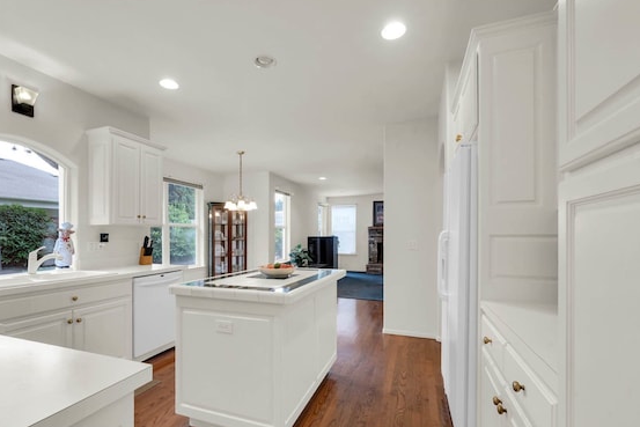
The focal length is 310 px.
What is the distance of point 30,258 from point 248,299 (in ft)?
7.06

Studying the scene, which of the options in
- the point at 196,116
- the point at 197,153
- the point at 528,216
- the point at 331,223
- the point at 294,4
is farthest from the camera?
the point at 331,223

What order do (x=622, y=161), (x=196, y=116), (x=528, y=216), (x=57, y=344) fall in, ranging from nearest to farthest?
(x=622, y=161)
(x=528, y=216)
(x=57, y=344)
(x=196, y=116)

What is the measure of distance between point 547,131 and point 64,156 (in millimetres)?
3630

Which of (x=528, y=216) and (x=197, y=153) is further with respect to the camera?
(x=197, y=153)

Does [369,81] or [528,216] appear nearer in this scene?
[528,216]

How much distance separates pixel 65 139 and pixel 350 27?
2682 mm

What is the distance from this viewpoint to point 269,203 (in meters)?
6.57

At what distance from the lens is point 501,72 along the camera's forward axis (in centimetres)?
156

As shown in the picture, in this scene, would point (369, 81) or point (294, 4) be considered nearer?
point (294, 4)

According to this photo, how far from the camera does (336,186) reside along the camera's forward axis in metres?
8.61

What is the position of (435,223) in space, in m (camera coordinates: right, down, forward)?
(1.34, 0.12, 3.68)

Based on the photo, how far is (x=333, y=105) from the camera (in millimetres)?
3345

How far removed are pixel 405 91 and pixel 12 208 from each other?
367 centimetres

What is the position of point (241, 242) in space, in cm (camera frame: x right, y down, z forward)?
(-168, 61, 644)

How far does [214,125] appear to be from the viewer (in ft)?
12.6

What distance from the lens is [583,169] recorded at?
62 centimetres

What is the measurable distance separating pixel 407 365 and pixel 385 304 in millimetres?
968

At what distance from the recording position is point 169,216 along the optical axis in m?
5.26

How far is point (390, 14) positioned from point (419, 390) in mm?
2720

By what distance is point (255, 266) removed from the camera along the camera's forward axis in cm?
664

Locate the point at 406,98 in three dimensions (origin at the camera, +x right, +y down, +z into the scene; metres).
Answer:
(0.87, -1.16, 3.21)

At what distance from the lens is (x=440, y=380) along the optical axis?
267 centimetres
